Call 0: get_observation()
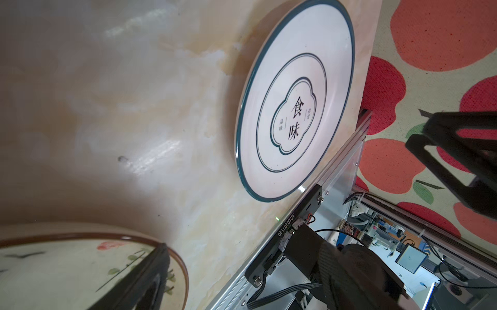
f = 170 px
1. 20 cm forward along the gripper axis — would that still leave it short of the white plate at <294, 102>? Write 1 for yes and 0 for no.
0
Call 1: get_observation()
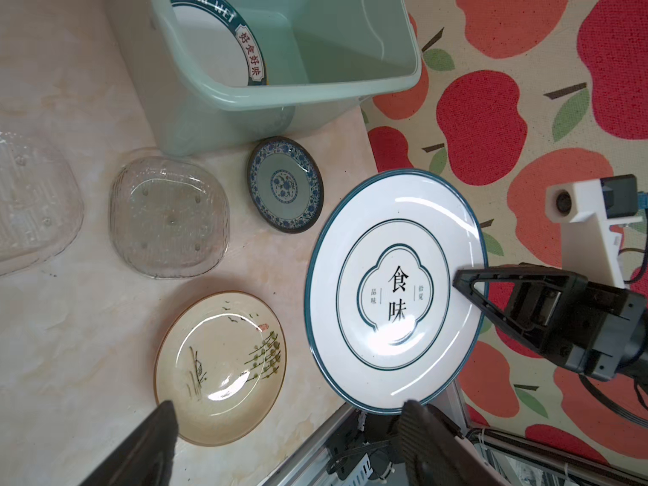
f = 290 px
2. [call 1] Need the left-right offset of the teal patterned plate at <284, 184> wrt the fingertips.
Left by 0.5 cm.
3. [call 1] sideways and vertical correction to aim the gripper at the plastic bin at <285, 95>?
Left by 0.0 cm / up by 8.9 cm.
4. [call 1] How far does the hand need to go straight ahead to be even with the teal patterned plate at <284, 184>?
41.8 cm.
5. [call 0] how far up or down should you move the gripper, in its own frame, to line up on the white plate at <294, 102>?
Up by 5.1 cm.
